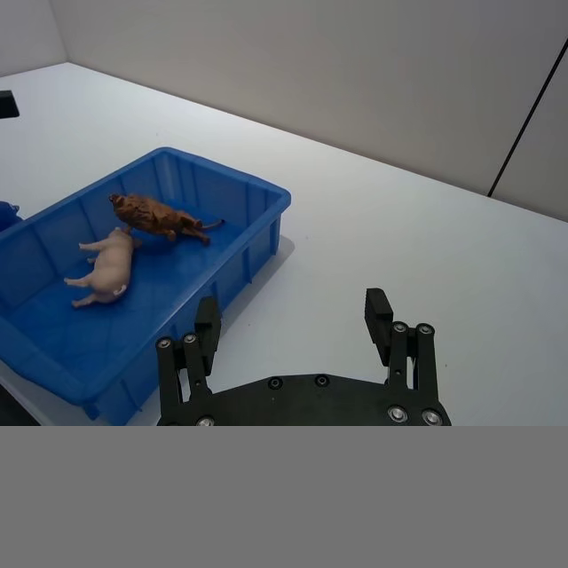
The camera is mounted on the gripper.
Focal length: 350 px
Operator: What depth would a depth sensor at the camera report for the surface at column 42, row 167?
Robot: 19.3 in
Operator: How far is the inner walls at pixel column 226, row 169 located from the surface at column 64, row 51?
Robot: 28.6 in
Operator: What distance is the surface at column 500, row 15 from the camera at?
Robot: 15.2 in
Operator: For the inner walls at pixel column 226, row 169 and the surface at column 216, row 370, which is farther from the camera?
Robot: the inner walls at pixel column 226, row 169
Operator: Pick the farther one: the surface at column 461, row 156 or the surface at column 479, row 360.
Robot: the surface at column 461, row 156
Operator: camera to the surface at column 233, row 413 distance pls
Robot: 4.1 in
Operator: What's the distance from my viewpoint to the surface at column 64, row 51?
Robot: 32.6 in
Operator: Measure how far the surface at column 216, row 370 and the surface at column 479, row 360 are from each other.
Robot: 8.7 in
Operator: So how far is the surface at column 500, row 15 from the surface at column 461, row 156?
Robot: 6.9 in
